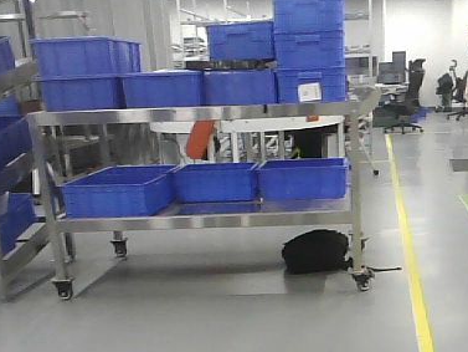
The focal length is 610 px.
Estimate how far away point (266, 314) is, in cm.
262.6
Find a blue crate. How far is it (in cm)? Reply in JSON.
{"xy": [139, 190], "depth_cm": 272.0}
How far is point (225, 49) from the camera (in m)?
2.623
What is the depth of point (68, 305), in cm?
284.6
